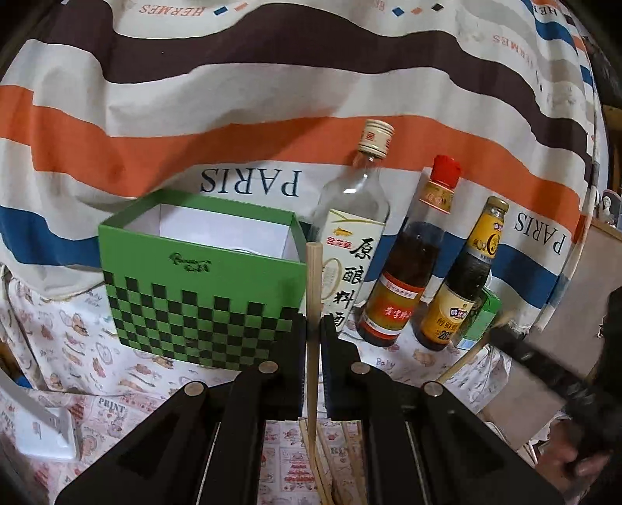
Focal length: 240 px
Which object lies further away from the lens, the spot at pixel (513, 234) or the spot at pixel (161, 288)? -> the spot at pixel (513, 234)
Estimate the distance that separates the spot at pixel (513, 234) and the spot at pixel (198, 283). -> 47.7 centimetres
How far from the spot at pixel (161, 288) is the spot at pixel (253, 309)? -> 7.6 centimetres
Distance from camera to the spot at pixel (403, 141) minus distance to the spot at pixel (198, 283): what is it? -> 5.9 centimetres
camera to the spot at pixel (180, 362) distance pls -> 22.5 centimetres
